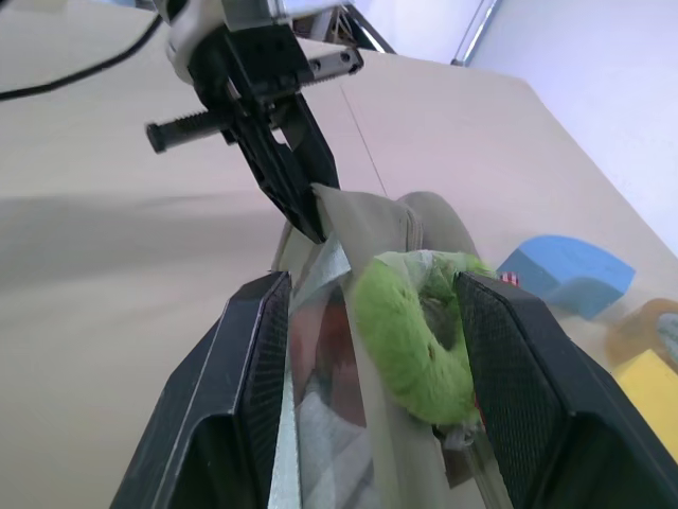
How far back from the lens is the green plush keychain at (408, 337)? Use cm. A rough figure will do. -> 11
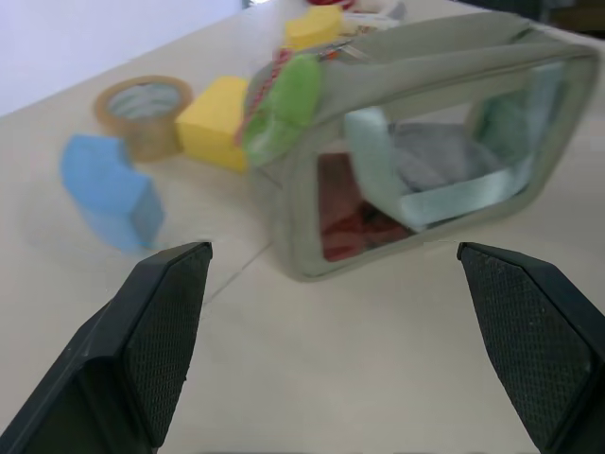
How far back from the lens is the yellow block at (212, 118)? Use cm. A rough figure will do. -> 38
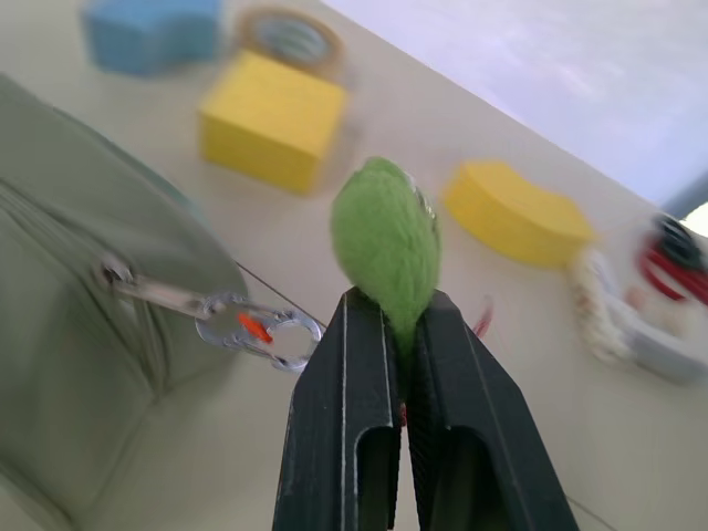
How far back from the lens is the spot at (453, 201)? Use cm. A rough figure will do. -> 43
